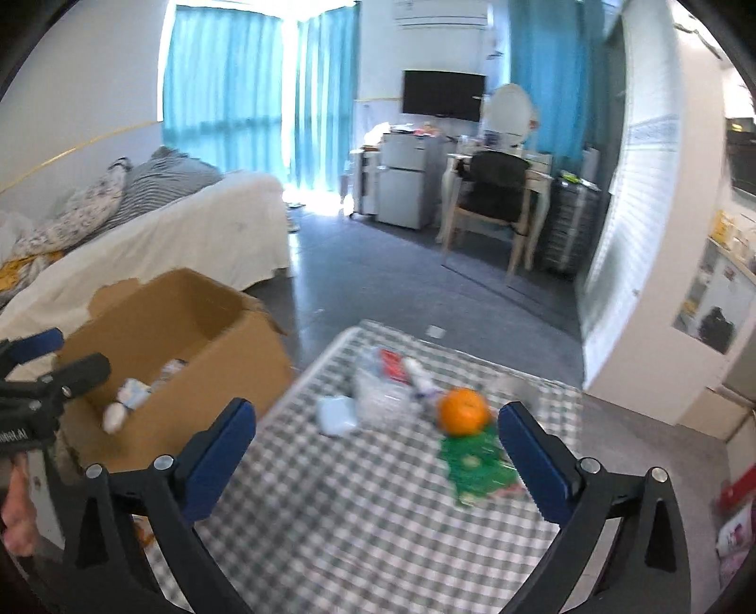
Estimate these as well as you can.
Prompt: Across the image, toward the green card at 473,463, which way does the pale blue case at 336,416 need to go? Left or right?
Response: right

Prompt: In camera terms, the target is the green card at 473,463: what left/right, up/down and forward/back move should the box at 180,331 make to get there? Report lengths in cm.
Response: right: 45.8 cm, down: 12.8 cm and back: 17.3 cm

Prompt: From this view, does the pale blue case at 336,416 appear wider than 8.5 cm? True or false?
Response: false

